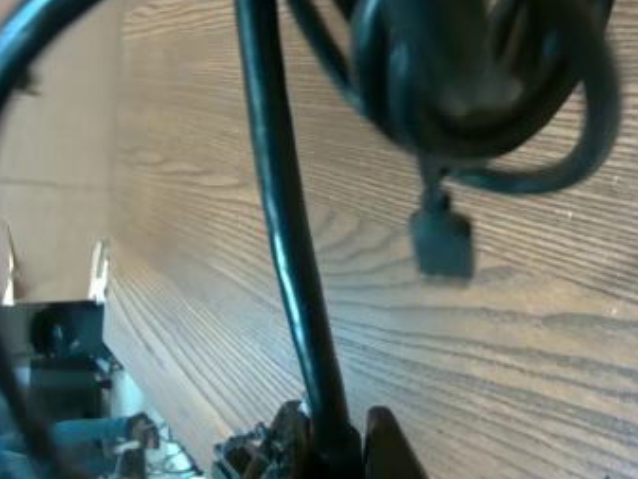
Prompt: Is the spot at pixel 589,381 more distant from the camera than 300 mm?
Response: No

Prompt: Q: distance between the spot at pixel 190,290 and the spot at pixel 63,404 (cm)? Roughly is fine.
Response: Looks like 307 cm.

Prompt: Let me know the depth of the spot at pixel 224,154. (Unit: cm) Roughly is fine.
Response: About 52 cm from the camera.

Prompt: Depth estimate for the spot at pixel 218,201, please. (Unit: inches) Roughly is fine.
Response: Close to 21 in.

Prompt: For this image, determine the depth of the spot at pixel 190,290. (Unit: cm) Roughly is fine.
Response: The spot at pixel 190,290 sits about 58 cm away.

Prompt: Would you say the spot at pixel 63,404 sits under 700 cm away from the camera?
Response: Yes

